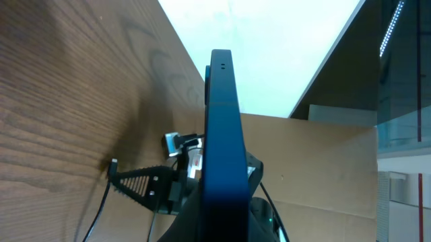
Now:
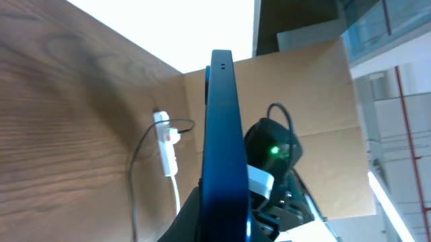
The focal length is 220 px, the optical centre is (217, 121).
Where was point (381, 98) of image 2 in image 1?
[398, 200]
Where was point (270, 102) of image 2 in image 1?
[292, 164]
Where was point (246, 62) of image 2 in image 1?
[279, 120]
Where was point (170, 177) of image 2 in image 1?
hidden
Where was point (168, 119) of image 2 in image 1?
[199, 147]
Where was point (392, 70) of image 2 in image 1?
[416, 176]
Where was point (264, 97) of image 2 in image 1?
[288, 157]
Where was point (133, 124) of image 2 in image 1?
hidden
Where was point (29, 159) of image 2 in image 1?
[107, 139]
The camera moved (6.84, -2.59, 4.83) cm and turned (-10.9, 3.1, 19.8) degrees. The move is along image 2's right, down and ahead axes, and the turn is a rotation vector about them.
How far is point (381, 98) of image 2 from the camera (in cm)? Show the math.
In image 1: (398, 200)
Lens distortion: small
With the camera's turn undone = (398, 200) rotated by (10.9, -3.1, -19.8) degrees = (383, 95)
Parallax in y = 95 - 98 = -3 px, too small to triangulate
Depth: about 282.9 cm
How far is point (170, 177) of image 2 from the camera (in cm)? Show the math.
In image 1: hidden, so can't triangulate
Depth: about 72.3 cm
